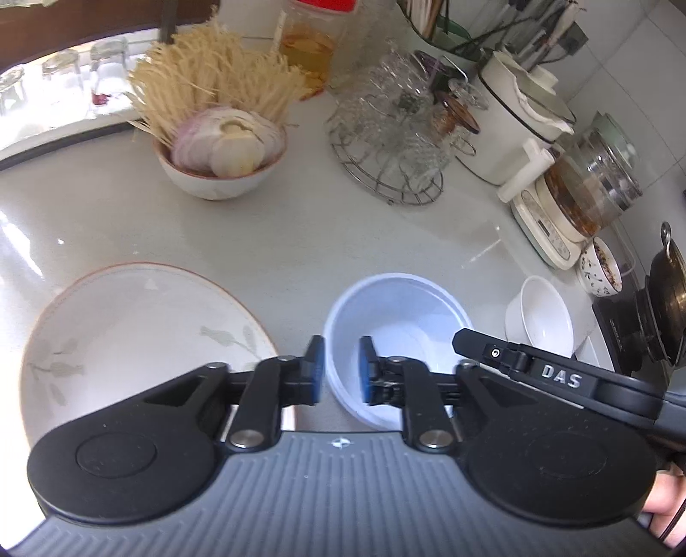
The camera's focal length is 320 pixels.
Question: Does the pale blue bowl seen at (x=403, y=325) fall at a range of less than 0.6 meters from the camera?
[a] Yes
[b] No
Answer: [a] Yes

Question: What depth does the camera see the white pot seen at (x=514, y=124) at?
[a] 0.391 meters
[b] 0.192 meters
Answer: [a] 0.391 meters

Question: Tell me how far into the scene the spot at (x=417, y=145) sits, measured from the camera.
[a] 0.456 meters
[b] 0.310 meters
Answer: [b] 0.310 meters

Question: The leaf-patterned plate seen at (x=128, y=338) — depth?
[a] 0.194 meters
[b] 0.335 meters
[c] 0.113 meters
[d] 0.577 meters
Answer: [a] 0.194 meters

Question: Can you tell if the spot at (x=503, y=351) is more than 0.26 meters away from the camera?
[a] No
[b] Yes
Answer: [a] No

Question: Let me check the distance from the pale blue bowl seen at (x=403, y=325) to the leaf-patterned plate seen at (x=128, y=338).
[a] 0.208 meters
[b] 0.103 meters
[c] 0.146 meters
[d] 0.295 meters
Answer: [a] 0.208 meters

